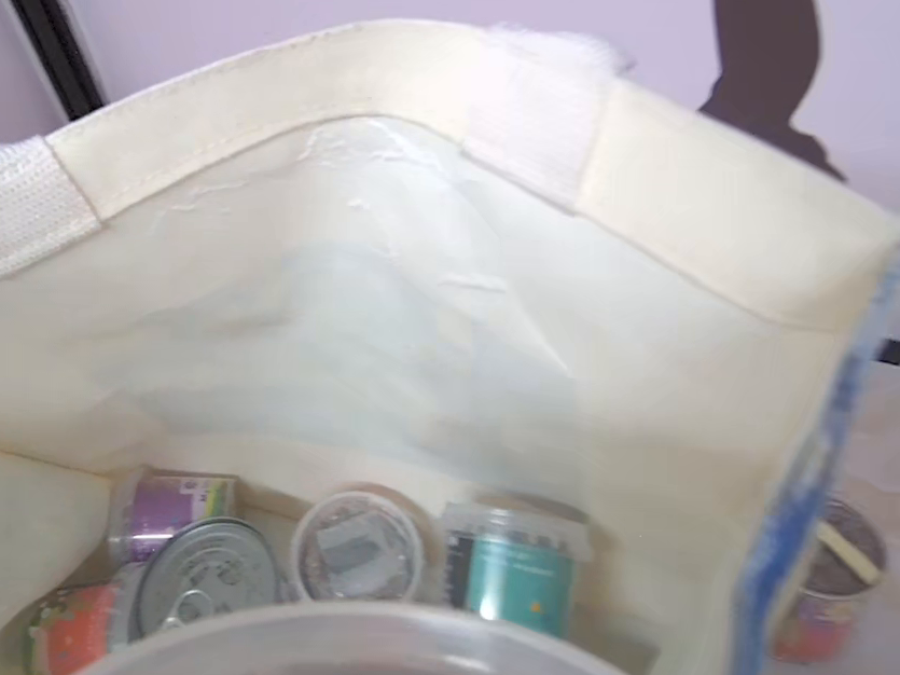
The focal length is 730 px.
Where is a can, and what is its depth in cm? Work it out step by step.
Pixel: (212, 572)
Endpoints: (137, 587), (271, 553)
Size in the image = √((271 - 137)² + (587 - 553)²) = 138 px
Actual size ≈ 7.1 cm
Depth = focal length × actual size / size in the image = 730 × 7.1 / 138 = 37.6 cm
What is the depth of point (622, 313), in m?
0.20
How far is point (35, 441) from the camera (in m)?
0.33
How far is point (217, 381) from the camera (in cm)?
34.2
